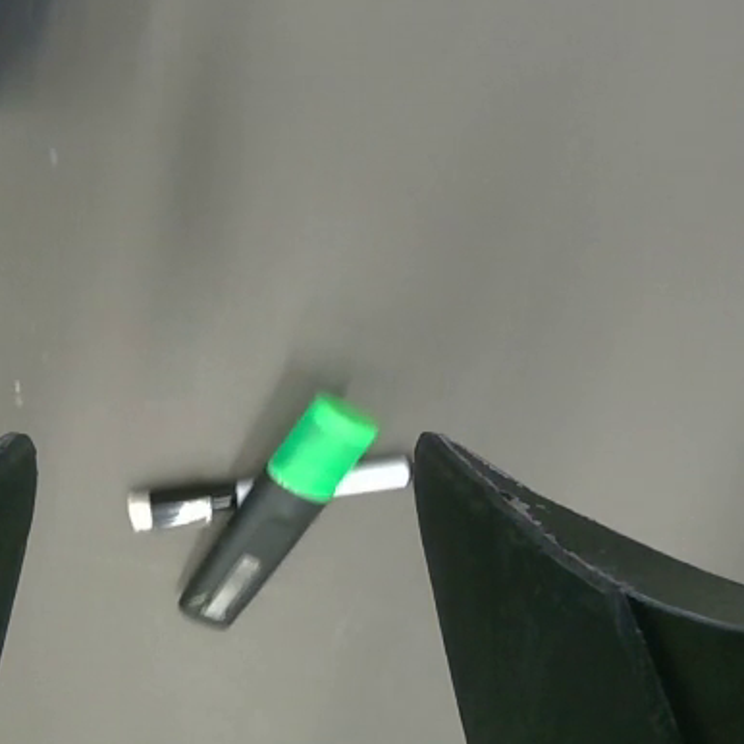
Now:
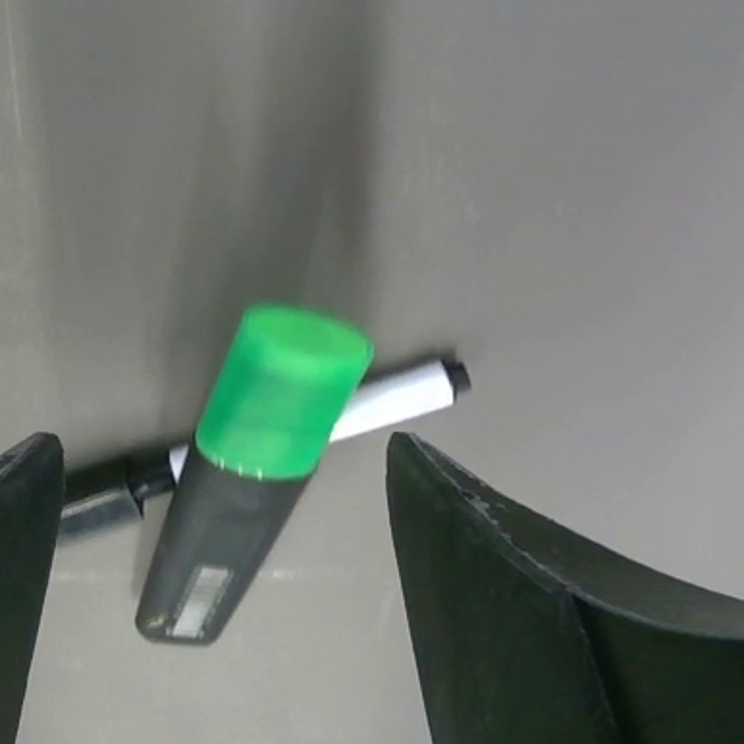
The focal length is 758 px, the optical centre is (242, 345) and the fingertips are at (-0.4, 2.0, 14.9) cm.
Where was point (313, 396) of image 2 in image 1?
[343, 450]
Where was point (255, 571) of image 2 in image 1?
[273, 569]
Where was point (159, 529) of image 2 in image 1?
[219, 531]
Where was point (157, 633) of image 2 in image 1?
[194, 610]
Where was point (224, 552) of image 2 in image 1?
[262, 548]
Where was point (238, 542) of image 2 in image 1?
[272, 542]
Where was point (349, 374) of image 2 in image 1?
[365, 441]
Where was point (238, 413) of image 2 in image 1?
[299, 451]
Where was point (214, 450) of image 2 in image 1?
[280, 472]
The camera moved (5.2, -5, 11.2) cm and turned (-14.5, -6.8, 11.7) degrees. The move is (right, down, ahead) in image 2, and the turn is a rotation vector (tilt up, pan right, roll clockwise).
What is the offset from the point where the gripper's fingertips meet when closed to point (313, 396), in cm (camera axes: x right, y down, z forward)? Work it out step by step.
Same point in image 1: (343, 450)
Lens distortion: small
Without the rotation = (343, 450) rotated by (14.5, 6.8, -11.7) degrees = (436, 226)
Parallax in y = 226 - 396 = -170 px
Pixels from centre = 226 - 345 = -119 px
Depth = (focal length * move down - pixels from centre * move ahead) / parallax = (758 * (-5) - (-119) * 11.2) / (-170) = (-3790 - (-1332.8)) / (-170) = -2457.2 / (-170) = 14.5 cm
Right of the camera = (x - centre x) * depth / focal length = (313 - 242) * 14.5 / 758 = 1.4 cm
Down from the camera = (y - centre y) * depth / focal length = (396 - 345) * 14.5 / 758 = 1.0 cm
From the fingertips = (right, down, depth) - fingertips = (1.4, 1.0, 14.5) - (-0.4, 2.0, 14.9) = (1.8, -1.0, -0.4) cm
Would closing now pinch that exact spot? maybe
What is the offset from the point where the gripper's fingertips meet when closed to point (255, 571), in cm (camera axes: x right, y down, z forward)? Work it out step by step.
Same point in image 1: (273, 569)
Lens distortion: small
Without the rotation = (273, 569) rotated by (14.5, 6.8, -11.7) degrees = (385, 354)
Parallax in y = 354 - 571 = -217 px
Pixels from centre = 354 - 345 = 9 px
Depth = (focal length * move down - pixels from centre * move ahead) / parallax = (758 * (-5) - 9 * 11.2) / (-217) = (-3790 - 100.8) / (-217) = -3890.8 / (-217) = 17.9 cm
Right of the camera = (x - centre x) * depth / focal length = (255 - 242) * 17.9 / 758 = 0.3 cm
Down from the camera = (y - centre y) * depth / focal length = (571 - 345) * 17.9 / 758 = 5.3 cm
From the fingertips = (right, down, depth) - fingertips = (0.3, 5.3, 17.9) - (-0.4, 2.0, 14.9) = (0.7, 3.3, 3.0) cm
Would closing now pinch that exact spot? no
